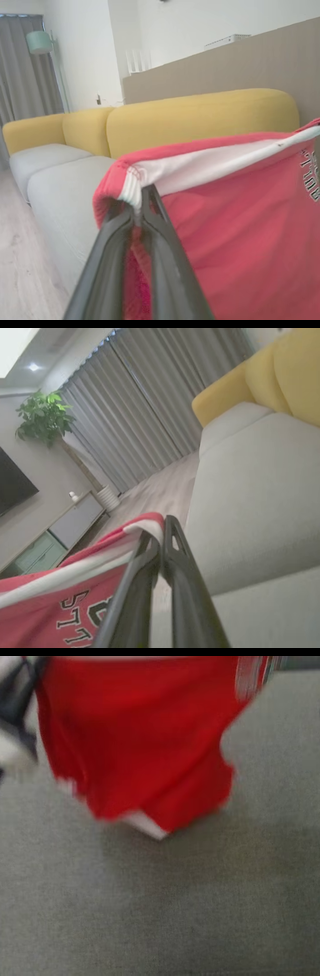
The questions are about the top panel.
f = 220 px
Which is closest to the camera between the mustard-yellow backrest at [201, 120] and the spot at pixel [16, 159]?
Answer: The mustard-yellow backrest at [201, 120]
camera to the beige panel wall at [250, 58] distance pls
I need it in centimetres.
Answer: About 98.7 centimetres
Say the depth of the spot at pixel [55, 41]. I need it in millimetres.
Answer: About 2808 millimetres
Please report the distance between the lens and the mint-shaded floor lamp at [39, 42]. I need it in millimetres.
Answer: About 2560 millimetres
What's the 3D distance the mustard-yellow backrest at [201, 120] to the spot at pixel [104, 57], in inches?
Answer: About 57.1 inches
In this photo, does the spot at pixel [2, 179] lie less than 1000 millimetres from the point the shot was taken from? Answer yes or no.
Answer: No
